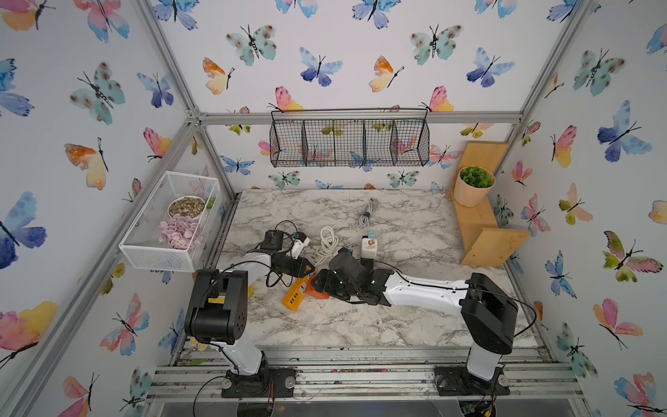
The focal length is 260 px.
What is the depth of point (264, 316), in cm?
88.1
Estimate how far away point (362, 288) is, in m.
0.65
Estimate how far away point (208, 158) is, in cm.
106.1
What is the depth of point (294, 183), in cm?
125.3
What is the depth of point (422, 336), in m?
0.84
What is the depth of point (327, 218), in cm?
114.5
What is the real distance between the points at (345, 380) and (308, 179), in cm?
83.1
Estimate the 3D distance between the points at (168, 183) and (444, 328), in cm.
96.5
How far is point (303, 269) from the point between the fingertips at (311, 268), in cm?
8.2
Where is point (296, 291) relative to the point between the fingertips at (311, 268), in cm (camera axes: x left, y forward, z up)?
3.9, -7.6, -6.4
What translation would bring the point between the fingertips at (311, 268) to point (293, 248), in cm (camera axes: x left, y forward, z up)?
4.8, -8.4, 8.2
